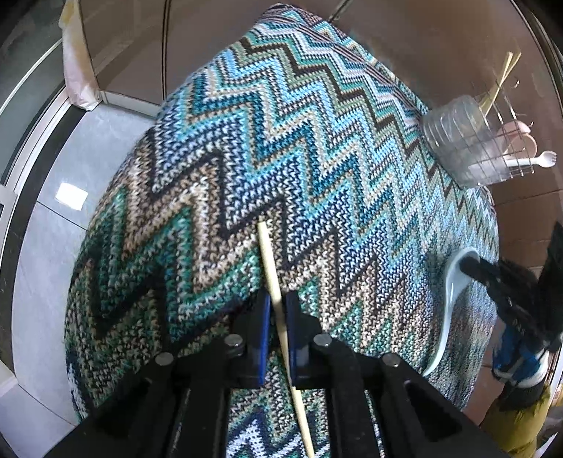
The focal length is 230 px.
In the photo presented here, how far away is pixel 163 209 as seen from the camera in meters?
0.10

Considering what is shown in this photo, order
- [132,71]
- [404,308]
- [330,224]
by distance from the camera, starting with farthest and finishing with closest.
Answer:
[132,71], [404,308], [330,224]

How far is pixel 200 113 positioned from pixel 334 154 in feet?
0.32

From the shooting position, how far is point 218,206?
108 millimetres

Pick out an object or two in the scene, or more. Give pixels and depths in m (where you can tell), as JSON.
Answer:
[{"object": "pale wooden chopstick", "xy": [269, 257], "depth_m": 0.119}, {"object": "white spork", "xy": [538, 159]}, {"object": "zigzag knitted cloth", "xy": [282, 136], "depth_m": 0.137}]

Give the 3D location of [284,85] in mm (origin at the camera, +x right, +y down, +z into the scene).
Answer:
(2, -111, 150)

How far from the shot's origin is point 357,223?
0.15 metres

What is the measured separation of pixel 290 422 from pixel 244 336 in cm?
9.8

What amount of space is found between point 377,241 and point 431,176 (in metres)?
0.14

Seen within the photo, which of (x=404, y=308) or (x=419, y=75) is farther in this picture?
(x=419, y=75)

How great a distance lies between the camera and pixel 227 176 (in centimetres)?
11.1

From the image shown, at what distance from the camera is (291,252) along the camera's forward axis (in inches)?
5.14

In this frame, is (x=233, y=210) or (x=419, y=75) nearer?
(x=233, y=210)

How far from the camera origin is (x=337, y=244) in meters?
0.14

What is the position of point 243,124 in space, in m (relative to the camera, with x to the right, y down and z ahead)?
(-0.022, -0.062, 0.122)

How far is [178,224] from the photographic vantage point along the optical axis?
98mm

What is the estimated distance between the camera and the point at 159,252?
0.307 ft

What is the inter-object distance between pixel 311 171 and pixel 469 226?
11.11 inches
